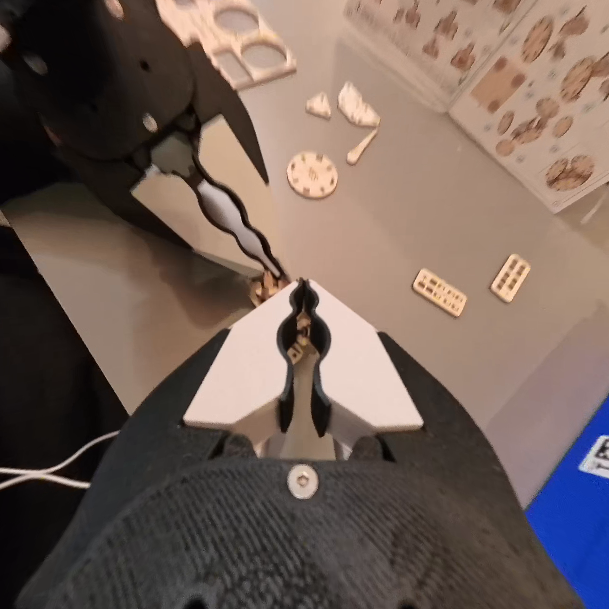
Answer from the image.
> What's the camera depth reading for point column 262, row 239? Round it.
17 cm
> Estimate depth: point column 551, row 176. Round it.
29 cm
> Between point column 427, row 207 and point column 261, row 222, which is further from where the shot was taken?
point column 427, row 207
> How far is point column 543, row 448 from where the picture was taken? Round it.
23 cm
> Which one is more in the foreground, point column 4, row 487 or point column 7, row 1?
point column 7, row 1
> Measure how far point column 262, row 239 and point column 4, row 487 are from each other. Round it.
21 cm
